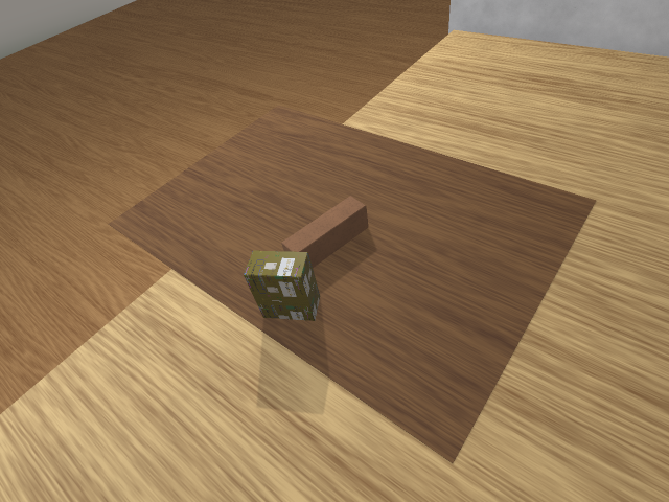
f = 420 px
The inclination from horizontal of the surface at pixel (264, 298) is 90°.
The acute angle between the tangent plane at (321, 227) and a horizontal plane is 1°.
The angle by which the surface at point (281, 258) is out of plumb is 90°.
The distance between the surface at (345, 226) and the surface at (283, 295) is 131mm.
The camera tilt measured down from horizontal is 47°.
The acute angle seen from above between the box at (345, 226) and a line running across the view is 40°.
